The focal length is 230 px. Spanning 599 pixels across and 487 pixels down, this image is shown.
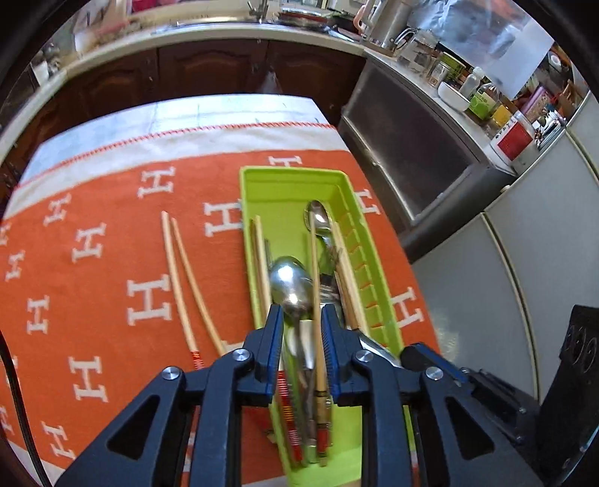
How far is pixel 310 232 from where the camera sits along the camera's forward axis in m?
0.25

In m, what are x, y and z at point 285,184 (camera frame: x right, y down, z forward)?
(-0.015, -0.077, 0.245)

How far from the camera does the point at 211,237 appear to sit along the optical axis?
8.89 inches

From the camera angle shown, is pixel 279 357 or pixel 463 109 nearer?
pixel 279 357

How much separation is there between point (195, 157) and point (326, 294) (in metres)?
0.24

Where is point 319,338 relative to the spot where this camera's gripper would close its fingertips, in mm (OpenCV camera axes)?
(18, 35, 52)

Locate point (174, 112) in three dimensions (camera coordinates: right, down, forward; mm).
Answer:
(-223, -254, 313)

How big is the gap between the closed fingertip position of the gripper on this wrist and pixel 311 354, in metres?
0.07

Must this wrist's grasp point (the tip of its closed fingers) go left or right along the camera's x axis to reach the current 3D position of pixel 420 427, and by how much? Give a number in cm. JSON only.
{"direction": "right", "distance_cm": 4.0}

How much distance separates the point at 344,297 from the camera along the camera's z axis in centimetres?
21.4

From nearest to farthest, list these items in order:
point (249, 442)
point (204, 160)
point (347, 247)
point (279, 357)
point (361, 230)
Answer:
point (279, 357)
point (249, 442)
point (361, 230)
point (347, 247)
point (204, 160)

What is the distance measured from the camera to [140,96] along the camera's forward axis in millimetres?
500

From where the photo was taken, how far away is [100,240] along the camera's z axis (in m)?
0.19

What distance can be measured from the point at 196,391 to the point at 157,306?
0.15 metres

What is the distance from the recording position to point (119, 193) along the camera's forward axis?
21.8 cm

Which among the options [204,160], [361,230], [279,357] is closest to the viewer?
[279,357]

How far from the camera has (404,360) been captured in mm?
138

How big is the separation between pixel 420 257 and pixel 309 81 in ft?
2.48

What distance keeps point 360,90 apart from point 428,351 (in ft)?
3.01

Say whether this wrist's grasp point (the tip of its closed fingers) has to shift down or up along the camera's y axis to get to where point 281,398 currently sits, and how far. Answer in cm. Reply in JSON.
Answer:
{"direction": "down", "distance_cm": 8.3}

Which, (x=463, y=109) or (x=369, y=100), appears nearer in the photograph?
(x=463, y=109)

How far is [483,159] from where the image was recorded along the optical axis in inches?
14.47

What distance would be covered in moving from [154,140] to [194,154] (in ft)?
0.28

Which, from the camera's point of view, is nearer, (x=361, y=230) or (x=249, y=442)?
(x=249, y=442)

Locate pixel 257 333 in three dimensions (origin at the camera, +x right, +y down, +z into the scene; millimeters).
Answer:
(-18, 35, 97)

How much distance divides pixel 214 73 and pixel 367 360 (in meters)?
0.86

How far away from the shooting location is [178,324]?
0.18 m
